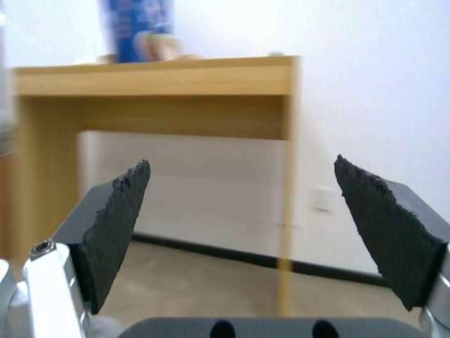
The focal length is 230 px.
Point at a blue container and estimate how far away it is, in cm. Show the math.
Pixel: (138, 19)
Endpoints: (113, 31), (170, 28)
Size in the image = √((170 - 113)² + (31 - 28)²) = 57 px
Actual size ≈ 28.8 cm
Depth = focal length × actual size / size in the image = 230 × 28.8 / 57 = 116.2 cm
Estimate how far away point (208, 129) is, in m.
1.308
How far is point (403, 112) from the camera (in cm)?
111.1
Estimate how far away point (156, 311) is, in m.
0.955
